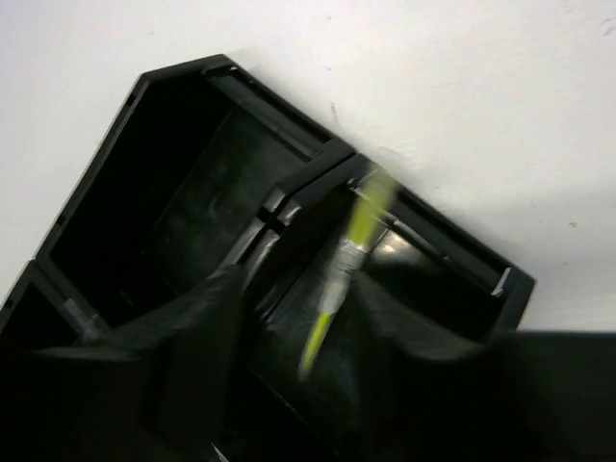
how much further back is pixel (x=261, y=38) compared to pixel (x=416, y=87)
Options: 38 millimetres | 18 millimetres | 26 millimetres

38 millimetres

Which is further into the scene, the thin yellow pen @ (x=346, y=260) or pixel (x=12, y=250)?
Options: the thin yellow pen @ (x=346, y=260) | pixel (x=12, y=250)

pixel (x=12, y=250)

What's the distance to pixel (x=19, y=125) from the camera position?
Options: 223 millimetres | 83 millimetres | 136 millimetres | 365 millimetres

365 millimetres

How far off is pixel (x=416, y=87) from the thin yellow pen @ (x=346, y=260)?
Options: 121 millimetres | 75 millimetres

121 millimetres

Looking at this photo, is pixel (x=346, y=250) or pixel (x=196, y=208) farther from where the picture was taken?
Options: pixel (x=346, y=250) | pixel (x=196, y=208)

pixel (x=196, y=208)

